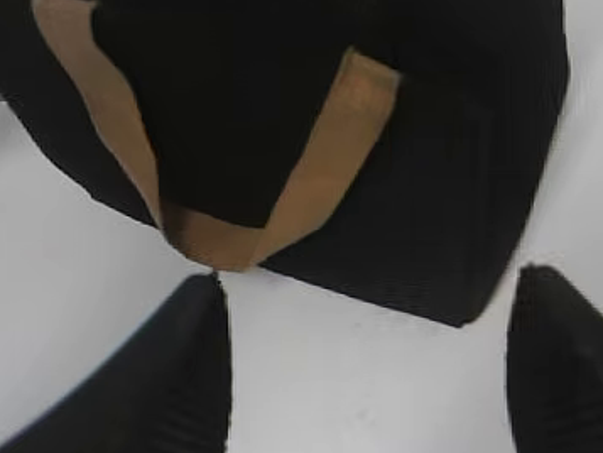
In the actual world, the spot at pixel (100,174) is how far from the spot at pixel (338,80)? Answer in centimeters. Somewhere around 18.9 centimeters.
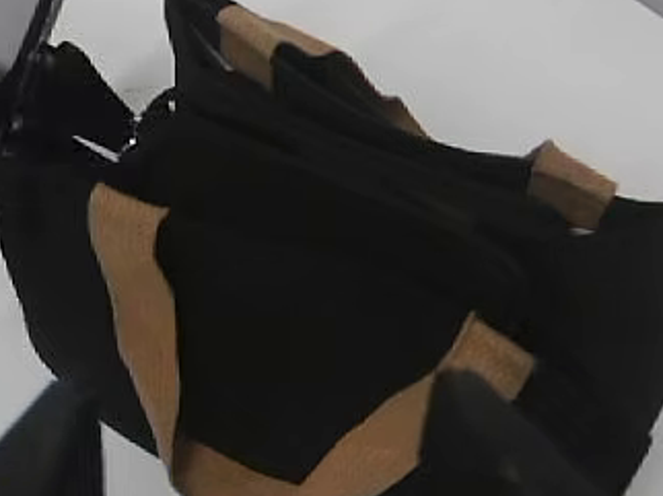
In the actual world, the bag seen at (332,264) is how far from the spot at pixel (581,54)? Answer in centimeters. Somewhere around 28.3 centimeters.
